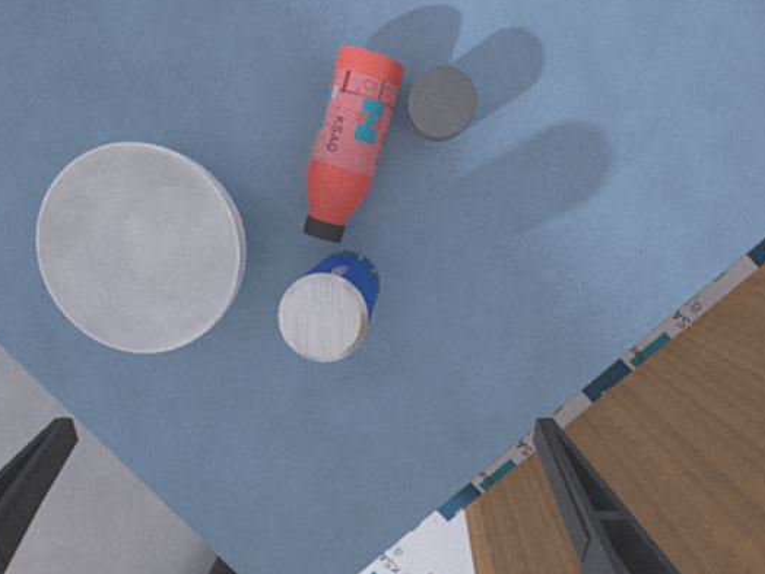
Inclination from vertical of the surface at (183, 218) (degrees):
90°
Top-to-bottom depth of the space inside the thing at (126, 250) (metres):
0.069 m
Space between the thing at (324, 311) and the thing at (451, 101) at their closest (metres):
0.101 m
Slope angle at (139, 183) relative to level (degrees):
54°
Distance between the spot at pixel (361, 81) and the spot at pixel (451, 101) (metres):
0.063 m
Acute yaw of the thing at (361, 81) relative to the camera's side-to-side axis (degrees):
73°
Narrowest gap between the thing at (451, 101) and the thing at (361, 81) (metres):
0.009 m
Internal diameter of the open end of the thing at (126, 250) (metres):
0.143 m
